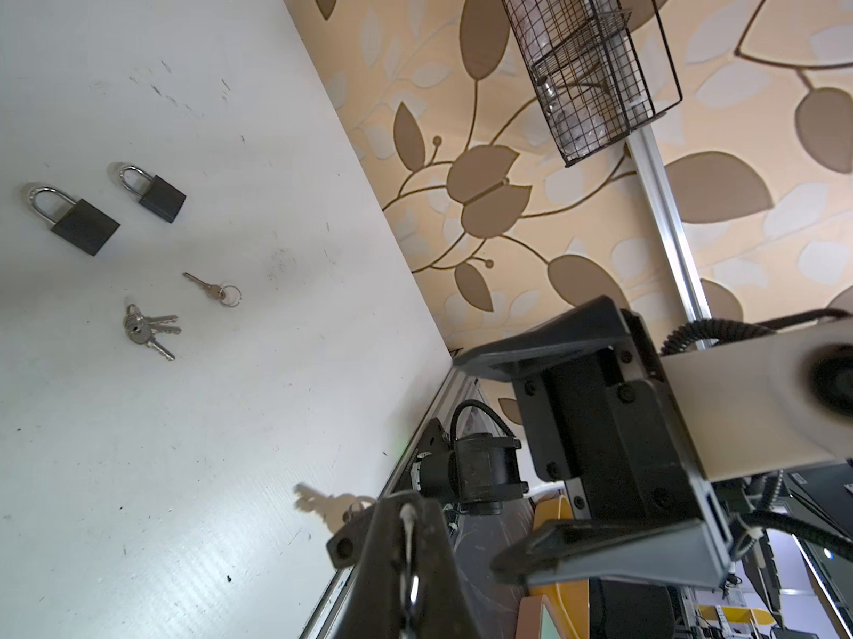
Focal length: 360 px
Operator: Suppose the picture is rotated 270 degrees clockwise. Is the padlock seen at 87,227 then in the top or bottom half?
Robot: bottom
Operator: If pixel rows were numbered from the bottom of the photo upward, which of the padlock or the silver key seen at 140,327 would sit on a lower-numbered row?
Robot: the silver key
